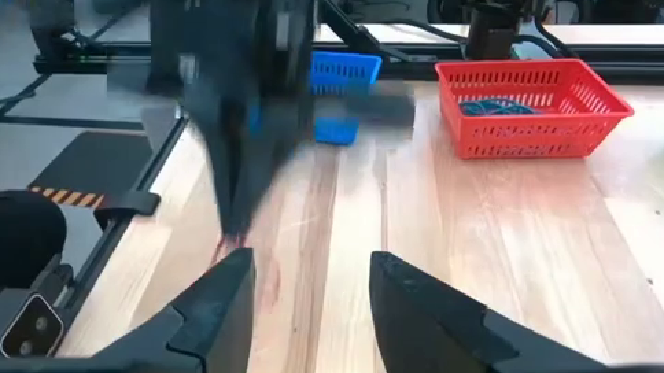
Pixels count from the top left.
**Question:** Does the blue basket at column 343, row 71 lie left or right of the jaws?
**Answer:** right

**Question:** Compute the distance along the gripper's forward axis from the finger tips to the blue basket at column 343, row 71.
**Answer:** 17.2in

